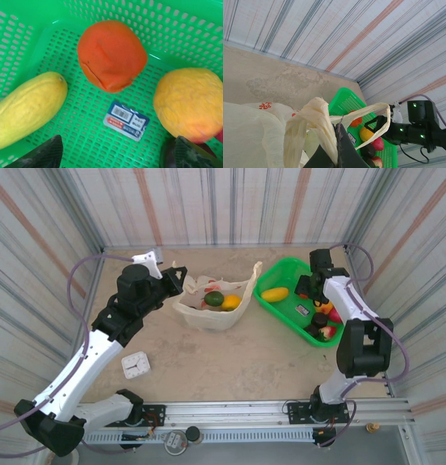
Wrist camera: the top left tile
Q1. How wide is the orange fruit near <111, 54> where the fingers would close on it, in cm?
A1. About 6.4 cm.

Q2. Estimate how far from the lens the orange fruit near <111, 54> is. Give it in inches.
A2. Somewhere near 5.5 in.

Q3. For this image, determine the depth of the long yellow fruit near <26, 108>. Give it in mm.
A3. Maybe 162 mm.

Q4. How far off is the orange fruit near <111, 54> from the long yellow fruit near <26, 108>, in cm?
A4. I'd say 10.8 cm.

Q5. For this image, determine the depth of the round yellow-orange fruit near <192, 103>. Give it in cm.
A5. Roughly 12.9 cm.

